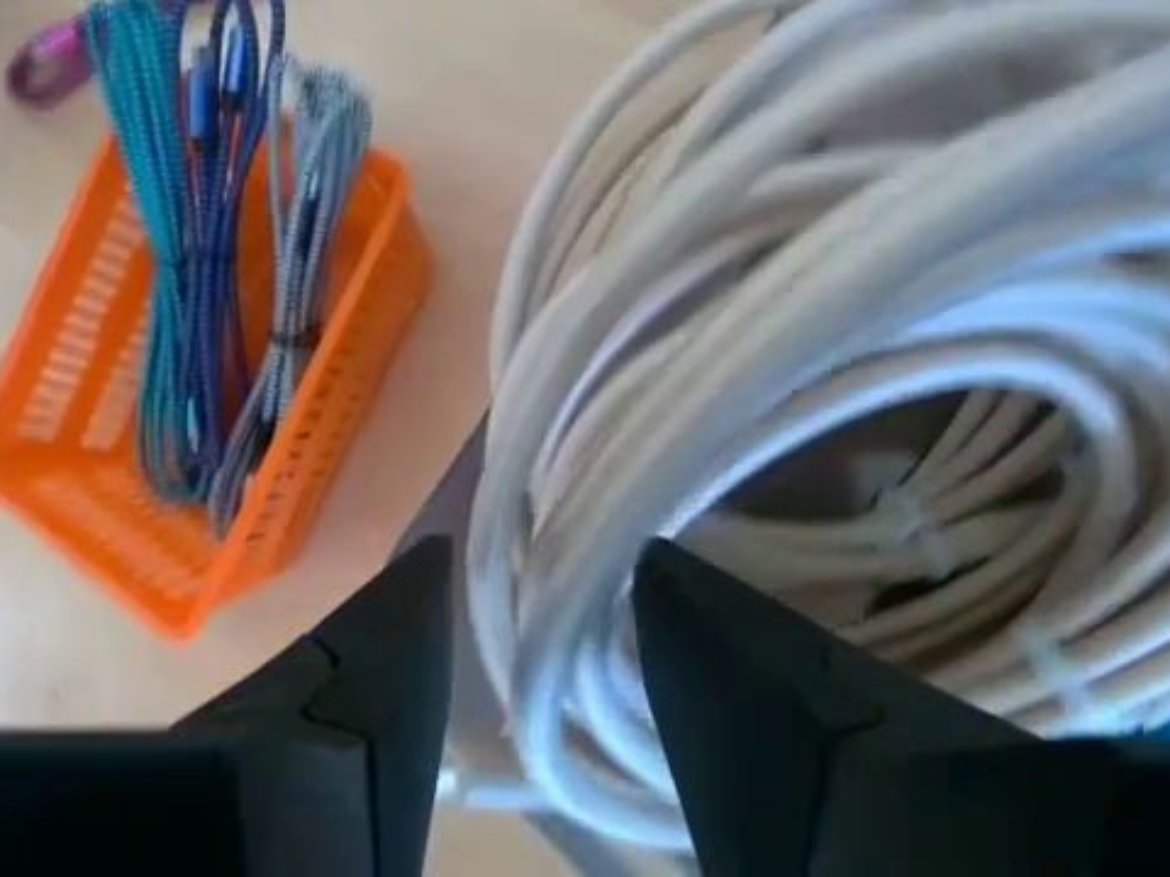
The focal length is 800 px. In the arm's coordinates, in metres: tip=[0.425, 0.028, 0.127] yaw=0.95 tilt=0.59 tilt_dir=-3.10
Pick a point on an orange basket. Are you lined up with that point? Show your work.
Orange basket: at (49, 451)
Where the gripper would land: (553, 569)
Error right in the image ~ -0.211 m
Error up in the image ~ 0.027 m
Image right, in the arm's axes = (cos(yaw), sin(yaw)) = (cos(0.95), sin(0.95)) = (0.582, 0.813)
Image up, in the arm's axes = (-sin(yaw), cos(yaw)) = (-0.813, 0.582)
Move = error right * image right + error up * image up = -0.211 * (0.582, 0.813) + 0.027 * (-0.813, 0.582) = (-0.145, -0.156) m
Goal = tip + move = (0.425, 0.028) + (-0.145, -0.156) = (0.280, -0.128) m
Distance to move = sqrt((-0.145)**2 + (-0.156)**2) = 0.213 m
Lined up (within 0.02 m)? 0.213 >= 0.02, so no
